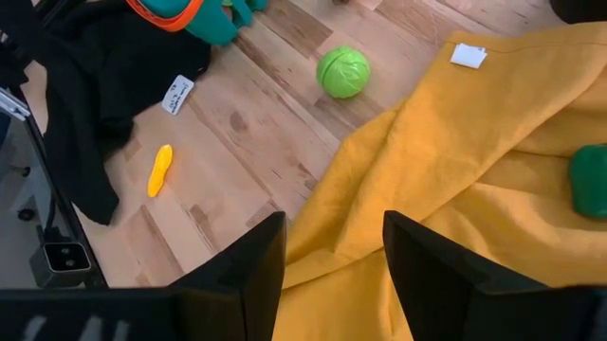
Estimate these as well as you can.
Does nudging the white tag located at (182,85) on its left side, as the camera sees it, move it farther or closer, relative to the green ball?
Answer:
Closer
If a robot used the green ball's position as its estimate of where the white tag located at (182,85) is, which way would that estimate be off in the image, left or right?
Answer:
Right
